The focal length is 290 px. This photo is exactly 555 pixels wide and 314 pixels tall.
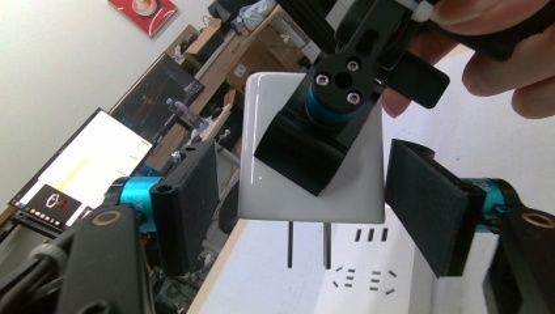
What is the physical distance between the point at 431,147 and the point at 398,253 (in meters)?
0.141

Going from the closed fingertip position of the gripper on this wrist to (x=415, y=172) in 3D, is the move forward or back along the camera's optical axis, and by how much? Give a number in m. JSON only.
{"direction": "back", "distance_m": 0.025}

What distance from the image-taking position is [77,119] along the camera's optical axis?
271.7 centimetres

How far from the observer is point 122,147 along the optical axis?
1.643 metres

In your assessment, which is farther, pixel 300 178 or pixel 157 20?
pixel 157 20

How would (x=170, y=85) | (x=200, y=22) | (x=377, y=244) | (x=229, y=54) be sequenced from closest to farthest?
(x=377, y=244)
(x=170, y=85)
(x=229, y=54)
(x=200, y=22)

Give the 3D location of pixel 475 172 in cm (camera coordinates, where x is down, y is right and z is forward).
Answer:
(1.4, 18.0, 25.6)

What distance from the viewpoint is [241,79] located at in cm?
261.9

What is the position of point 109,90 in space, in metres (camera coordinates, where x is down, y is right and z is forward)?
(-0.672, -1.708, 2.862)

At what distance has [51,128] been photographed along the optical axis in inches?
102.74

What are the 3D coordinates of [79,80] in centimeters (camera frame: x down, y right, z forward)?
(-74.5, -192.6, 273.4)

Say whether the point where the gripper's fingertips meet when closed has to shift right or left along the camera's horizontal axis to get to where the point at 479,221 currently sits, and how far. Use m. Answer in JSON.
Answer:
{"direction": "right", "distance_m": 0.043}

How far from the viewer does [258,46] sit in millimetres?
2741

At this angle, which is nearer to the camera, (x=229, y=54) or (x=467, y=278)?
(x=467, y=278)

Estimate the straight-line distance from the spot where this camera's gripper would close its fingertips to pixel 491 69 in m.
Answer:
0.091

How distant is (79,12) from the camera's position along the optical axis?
9.017ft

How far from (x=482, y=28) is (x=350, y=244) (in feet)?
0.725

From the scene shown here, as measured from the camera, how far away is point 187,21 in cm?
326.8

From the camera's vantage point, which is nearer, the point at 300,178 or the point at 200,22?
the point at 300,178

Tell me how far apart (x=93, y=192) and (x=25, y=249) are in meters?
1.621

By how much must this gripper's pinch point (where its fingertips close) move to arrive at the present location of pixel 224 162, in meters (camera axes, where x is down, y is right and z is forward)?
(0.034, -0.393, 1.936)

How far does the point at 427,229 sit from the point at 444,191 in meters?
0.014

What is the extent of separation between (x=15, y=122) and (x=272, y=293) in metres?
3.177

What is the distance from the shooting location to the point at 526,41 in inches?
4.12

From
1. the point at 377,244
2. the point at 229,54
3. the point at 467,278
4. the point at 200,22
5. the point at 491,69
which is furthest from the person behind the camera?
the point at 200,22

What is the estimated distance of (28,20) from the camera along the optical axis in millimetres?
2557

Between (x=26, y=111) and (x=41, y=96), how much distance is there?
182mm
